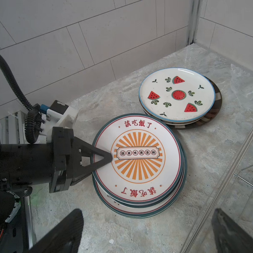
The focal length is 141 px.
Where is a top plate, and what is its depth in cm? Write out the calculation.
Position in the image: (139, 157)
Endpoints: (138, 113), (138, 204)
Size in the image = 204 - 113 = 91 px
Actual size: about 18.6 cm
Depth = focal length * actual size / size in the image = 141 * 18.6 / 91 = 28.8 cm
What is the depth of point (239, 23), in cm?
46.7
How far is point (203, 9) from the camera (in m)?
0.543
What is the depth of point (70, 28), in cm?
41.5
